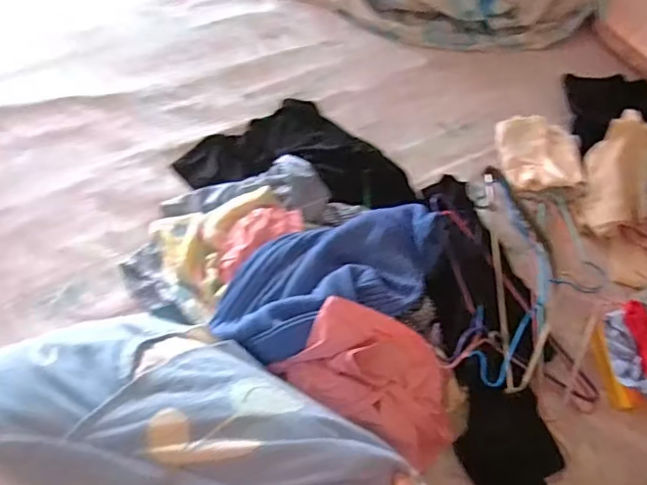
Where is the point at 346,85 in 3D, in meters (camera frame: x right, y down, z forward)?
(0.054, -0.322, 1.152)

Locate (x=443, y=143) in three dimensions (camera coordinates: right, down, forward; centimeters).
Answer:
(24.8, -19.9, 110.5)

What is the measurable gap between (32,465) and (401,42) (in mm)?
1062

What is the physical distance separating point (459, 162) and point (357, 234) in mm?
315

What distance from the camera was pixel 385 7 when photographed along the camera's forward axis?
1.219 m

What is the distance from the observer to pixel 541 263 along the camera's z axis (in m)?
0.928

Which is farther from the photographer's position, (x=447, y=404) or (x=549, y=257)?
(x=549, y=257)

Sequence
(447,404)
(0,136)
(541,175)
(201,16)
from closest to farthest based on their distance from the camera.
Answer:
(447,404), (541,175), (0,136), (201,16)

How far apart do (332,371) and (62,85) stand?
32.99 inches

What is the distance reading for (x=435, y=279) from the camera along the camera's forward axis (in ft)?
2.957

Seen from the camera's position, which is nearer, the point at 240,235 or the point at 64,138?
the point at 240,235

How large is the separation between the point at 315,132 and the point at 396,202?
221mm

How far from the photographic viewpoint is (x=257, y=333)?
773mm

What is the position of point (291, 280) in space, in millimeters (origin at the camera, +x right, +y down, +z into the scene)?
(-44, 58, 843)

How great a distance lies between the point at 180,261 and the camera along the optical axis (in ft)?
3.081

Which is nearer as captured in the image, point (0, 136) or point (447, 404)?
point (447, 404)

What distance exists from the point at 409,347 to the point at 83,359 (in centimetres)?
40.5

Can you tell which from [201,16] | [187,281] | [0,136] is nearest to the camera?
[187,281]

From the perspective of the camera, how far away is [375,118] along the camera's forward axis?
1.128 m

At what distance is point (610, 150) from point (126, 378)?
864 mm

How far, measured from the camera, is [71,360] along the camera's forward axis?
57.3cm

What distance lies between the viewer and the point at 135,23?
1248mm

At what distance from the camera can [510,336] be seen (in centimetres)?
86.6
